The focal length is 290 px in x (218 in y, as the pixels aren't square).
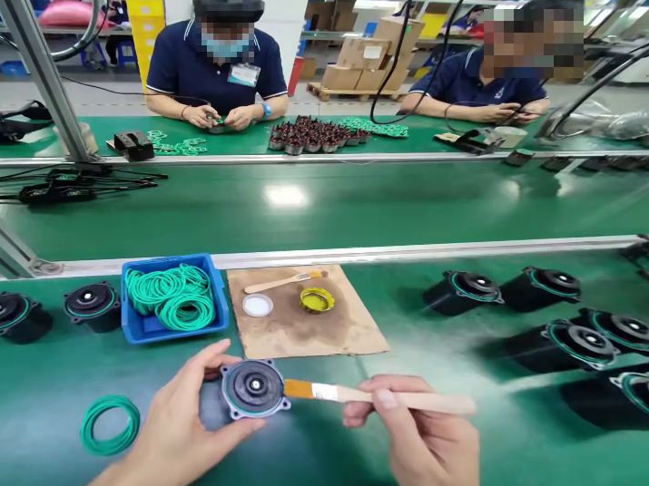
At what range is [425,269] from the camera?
56.2 cm

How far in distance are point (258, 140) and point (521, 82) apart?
112.8 centimetres

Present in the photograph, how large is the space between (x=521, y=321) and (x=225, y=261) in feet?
1.457

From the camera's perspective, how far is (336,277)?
48.7 centimetres

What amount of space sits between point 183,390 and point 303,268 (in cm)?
29.4

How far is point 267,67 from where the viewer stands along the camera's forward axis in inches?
36.07

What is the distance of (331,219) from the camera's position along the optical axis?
1065 mm

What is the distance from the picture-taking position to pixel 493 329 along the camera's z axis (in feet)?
1.687

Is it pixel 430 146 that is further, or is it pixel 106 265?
pixel 430 146

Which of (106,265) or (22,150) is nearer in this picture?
(106,265)

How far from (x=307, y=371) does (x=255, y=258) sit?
8.36 inches

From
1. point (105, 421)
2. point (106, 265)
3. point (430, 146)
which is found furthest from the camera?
point (430, 146)

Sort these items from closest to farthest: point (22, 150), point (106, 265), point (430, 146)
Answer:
point (106, 265) → point (22, 150) → point (430, 146)

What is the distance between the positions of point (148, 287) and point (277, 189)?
0.625 metres

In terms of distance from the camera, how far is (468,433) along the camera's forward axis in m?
0.241

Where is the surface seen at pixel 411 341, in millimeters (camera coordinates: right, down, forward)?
(104, 171, 446)

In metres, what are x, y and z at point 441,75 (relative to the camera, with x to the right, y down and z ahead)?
(0.411, -0.836, 1.277)

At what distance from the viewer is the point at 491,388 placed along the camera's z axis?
1.430 ft

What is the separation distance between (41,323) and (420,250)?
620mm

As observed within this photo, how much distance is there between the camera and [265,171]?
786 millimetres

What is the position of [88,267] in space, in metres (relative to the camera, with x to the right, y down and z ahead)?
(-0.354, 0.053, 0.355)

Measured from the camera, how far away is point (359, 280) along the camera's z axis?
0.498 metres
